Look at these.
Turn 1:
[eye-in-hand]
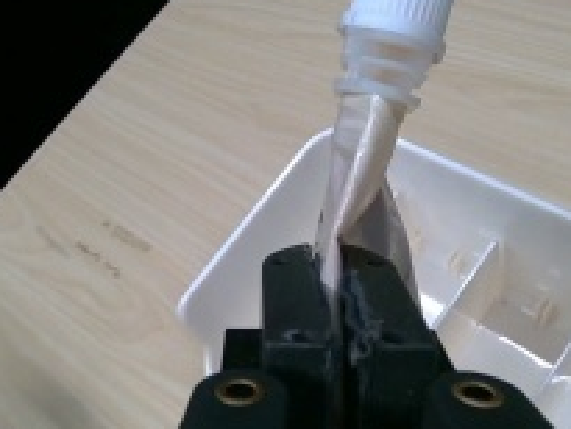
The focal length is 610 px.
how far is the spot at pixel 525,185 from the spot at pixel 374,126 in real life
0.28 metres
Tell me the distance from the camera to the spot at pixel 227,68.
0.48 metres
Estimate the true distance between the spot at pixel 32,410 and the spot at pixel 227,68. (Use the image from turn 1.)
0.28 metres
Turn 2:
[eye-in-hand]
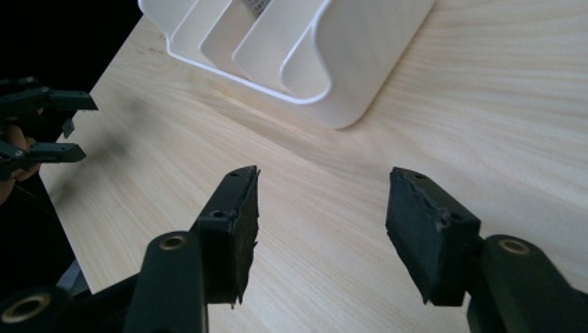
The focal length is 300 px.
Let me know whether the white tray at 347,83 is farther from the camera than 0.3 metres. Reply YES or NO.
NO
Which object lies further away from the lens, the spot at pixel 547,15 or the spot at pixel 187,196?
the spot at pixel 187,196
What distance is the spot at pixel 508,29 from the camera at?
0.18 metres
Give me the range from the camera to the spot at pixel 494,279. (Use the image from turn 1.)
0.29 metres
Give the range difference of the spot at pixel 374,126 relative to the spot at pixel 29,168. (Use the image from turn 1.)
-0.40 metres
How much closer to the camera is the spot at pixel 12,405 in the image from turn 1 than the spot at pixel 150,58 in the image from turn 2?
0.06 metres
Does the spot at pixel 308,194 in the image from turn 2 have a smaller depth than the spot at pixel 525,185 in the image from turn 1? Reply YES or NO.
YES
